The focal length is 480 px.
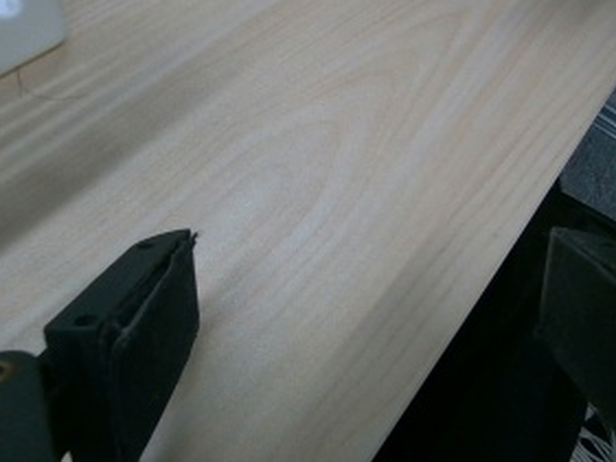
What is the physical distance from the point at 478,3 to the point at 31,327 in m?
0.18

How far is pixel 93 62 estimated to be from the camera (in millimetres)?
137

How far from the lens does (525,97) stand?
15.6 cm

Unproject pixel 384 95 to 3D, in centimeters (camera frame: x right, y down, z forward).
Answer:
(2.4, -4.3, 14.7)

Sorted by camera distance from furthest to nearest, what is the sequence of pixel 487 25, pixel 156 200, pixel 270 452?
pixel 487 25 → pixel 156 200 → pixel 270 452

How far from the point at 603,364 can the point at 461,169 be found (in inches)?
2.97

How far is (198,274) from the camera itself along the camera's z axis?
0.370 feet

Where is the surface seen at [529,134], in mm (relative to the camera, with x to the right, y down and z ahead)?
(71, -31, 148)

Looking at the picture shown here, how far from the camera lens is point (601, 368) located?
0.07 metres

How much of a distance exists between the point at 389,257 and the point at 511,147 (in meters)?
0.06

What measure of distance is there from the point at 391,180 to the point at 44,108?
9.5 centimetres

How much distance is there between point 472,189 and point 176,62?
9.5 centimetres

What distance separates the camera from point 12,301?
0.10 m

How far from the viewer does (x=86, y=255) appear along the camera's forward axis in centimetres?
11.1

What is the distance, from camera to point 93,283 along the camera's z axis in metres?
0.07

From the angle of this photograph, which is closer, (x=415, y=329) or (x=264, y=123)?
(x=415, y=329)

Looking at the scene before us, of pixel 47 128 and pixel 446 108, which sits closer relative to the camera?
pixel 47 128

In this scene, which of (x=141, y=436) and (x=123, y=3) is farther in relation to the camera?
(x=123, y=3)

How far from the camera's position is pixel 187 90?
0.14 meters

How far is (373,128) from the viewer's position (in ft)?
0.46

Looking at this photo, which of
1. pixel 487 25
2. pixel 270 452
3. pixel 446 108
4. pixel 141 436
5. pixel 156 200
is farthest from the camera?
pixel 487 25

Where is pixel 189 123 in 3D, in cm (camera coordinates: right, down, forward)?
(-3.3, -3.0, 13.2)

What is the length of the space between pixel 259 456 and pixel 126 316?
4.9 centimetres
